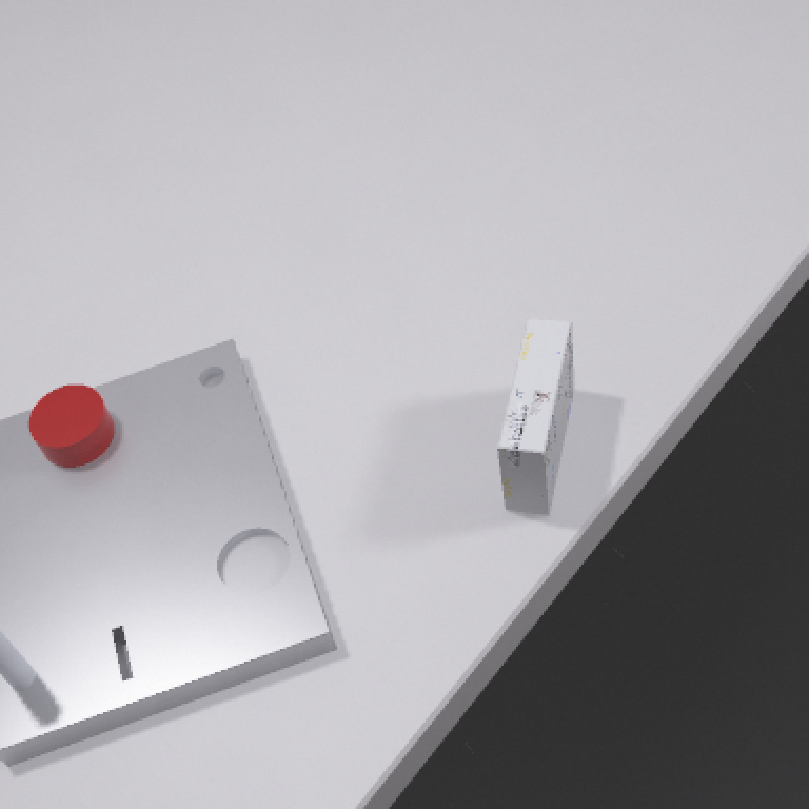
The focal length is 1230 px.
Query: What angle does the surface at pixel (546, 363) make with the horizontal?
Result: 0°
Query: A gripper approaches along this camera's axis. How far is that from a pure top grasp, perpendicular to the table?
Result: 38°
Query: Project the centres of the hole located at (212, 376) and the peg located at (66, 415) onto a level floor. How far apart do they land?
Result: 3 inches
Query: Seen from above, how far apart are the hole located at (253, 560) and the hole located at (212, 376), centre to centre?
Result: 5 inches
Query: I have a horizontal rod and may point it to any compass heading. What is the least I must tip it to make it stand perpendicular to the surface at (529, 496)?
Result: 0°
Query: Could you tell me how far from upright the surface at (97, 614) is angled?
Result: 90°
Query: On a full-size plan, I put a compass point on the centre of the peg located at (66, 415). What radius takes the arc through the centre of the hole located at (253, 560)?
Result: 5 inches
